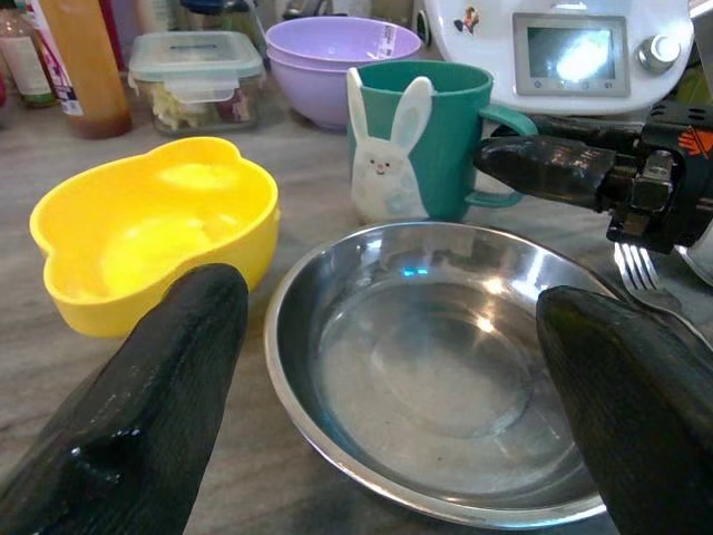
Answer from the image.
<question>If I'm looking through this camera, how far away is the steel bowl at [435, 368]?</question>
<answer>~203 mm</answer>
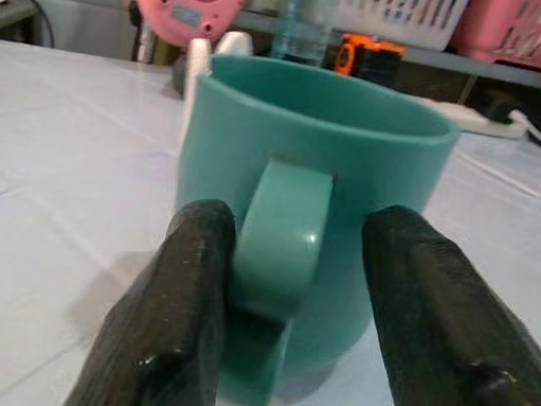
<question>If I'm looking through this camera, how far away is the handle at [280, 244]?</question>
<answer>~78 mm</answer>
